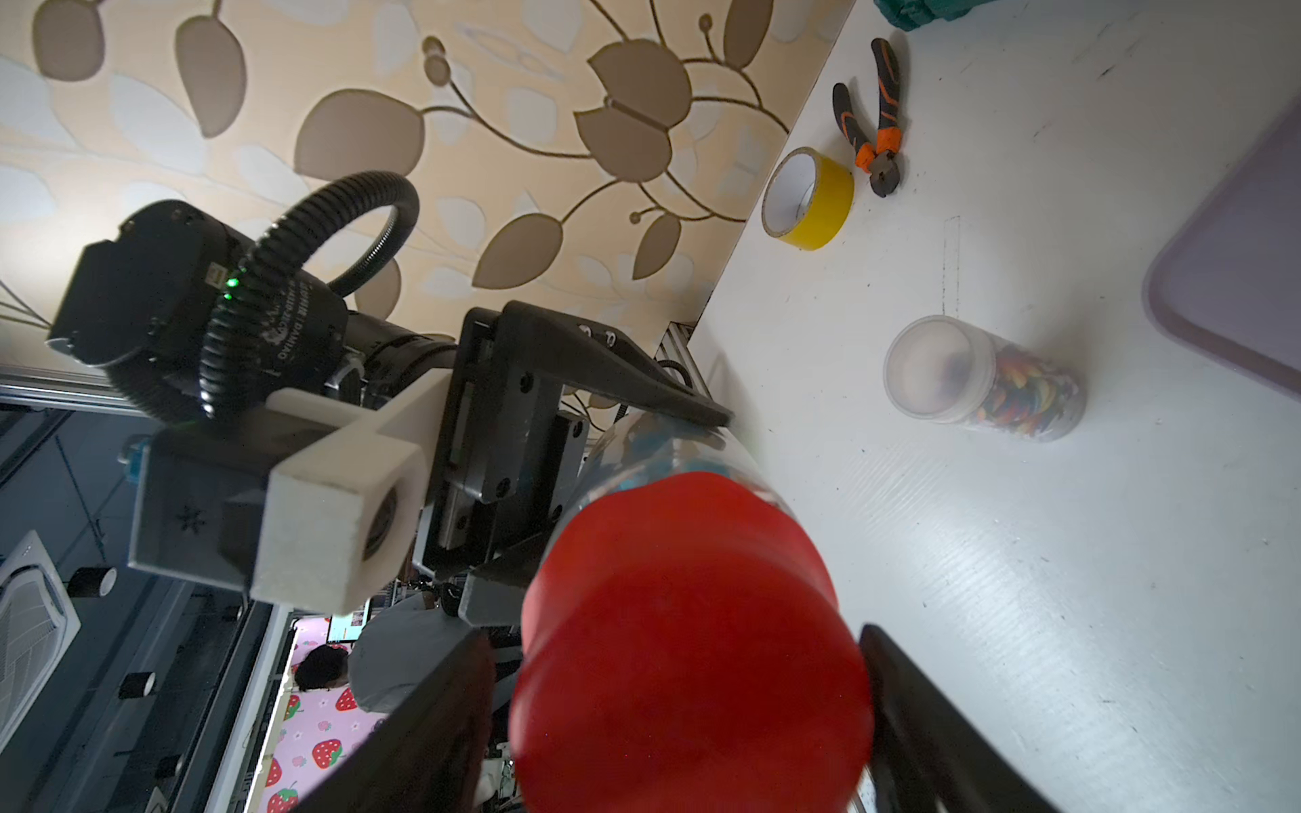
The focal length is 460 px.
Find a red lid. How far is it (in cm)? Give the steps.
Location: (693, 698)
Opposite edges: (524, 642), (855, 642)
Size in pixels = 855 - 524 = 331 px
Real size: about 5.5 cm
Depth = focal length * real size / size in pixels = 460 * 5.5 / 331 = 7.6 cm
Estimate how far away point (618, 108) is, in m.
0.584
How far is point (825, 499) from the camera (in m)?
0.449
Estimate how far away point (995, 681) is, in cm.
30.3
